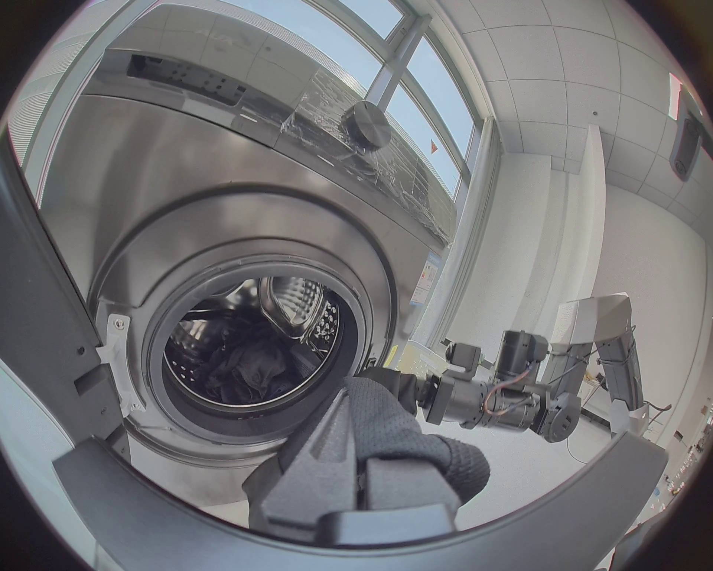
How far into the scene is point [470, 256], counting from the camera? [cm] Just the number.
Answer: 195.0
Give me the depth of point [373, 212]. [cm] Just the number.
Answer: 23.8
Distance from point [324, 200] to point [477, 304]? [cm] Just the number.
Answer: 243.4
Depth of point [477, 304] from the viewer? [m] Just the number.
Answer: 2.085
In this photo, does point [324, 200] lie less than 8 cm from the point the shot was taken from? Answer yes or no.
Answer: no
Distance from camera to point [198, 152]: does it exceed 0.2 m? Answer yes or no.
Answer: no
